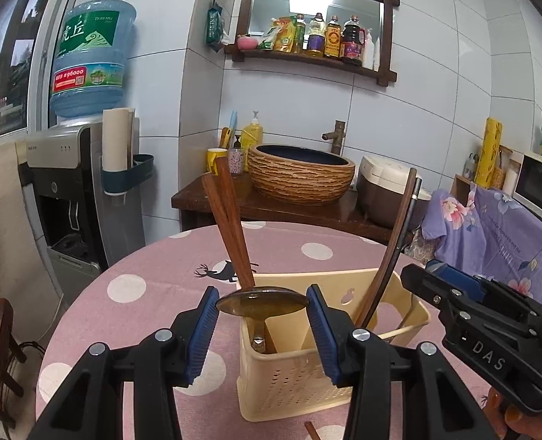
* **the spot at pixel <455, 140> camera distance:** 0.918 m.
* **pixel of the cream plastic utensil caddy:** <293, 379>
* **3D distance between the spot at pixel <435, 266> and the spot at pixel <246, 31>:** 1.138 m.
